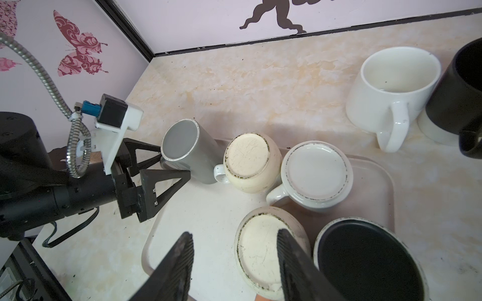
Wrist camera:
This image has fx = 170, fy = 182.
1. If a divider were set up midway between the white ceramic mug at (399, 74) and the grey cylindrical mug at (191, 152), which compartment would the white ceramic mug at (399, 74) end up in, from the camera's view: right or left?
Right
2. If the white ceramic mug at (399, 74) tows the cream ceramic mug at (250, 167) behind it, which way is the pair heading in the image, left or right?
Right
